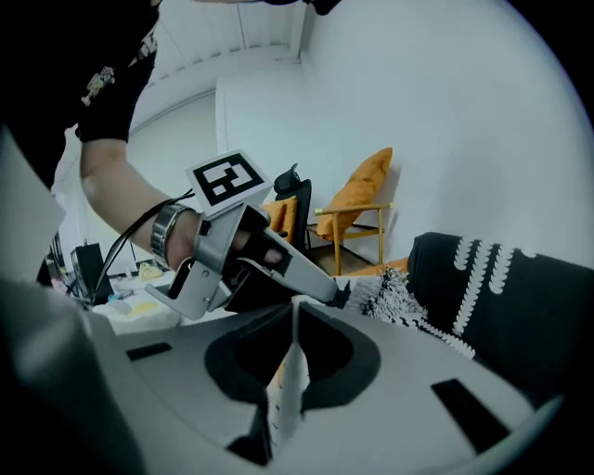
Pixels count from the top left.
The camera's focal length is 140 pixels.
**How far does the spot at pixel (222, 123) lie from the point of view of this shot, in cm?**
104.7 cm

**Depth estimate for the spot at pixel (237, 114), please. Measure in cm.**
105.1 cm

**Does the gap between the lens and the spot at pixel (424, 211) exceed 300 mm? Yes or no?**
Yes

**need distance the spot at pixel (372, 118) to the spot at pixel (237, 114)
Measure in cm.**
122.6 cm

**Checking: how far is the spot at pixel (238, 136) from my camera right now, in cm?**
109.1 cm

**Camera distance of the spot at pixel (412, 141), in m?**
0.405 m

